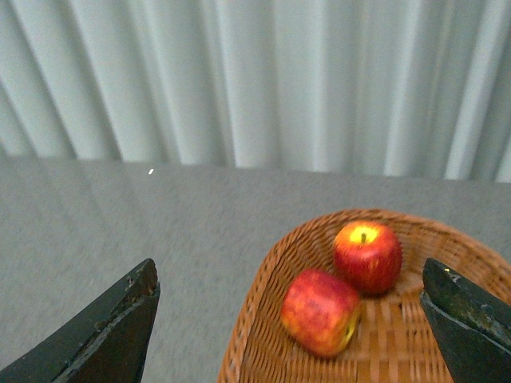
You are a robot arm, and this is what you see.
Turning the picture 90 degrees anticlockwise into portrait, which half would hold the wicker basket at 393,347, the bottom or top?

top

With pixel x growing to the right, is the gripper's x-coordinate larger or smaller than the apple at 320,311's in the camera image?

smaller

